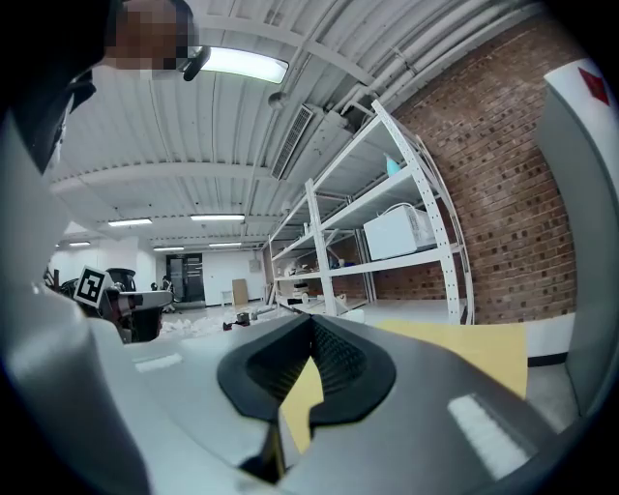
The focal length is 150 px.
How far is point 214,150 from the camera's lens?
5.285 feet

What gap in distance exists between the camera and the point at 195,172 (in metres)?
1.685

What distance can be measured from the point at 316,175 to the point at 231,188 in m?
1.680

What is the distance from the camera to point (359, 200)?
903 mm

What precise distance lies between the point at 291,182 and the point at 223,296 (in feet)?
18.696

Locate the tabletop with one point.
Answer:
(465, 347)

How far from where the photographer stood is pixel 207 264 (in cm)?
539.6

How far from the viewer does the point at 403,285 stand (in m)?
1.251

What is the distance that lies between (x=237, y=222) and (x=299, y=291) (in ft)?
9.809

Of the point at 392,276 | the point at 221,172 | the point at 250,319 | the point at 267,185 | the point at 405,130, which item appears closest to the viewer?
the point at 405,130

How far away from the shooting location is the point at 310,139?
5.020ft

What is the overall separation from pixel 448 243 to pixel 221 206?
389.2cm

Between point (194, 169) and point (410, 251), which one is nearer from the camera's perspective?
point (410, 251)

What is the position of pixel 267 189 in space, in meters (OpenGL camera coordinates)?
(-0.989, 1.118, -2.854)

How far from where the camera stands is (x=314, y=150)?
5.573ft

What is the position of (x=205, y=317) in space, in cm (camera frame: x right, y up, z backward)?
(-312.9, -211.9, -333.7)

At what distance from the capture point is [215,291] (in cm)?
528.5

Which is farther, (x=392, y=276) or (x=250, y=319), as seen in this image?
(x=250, y=319)
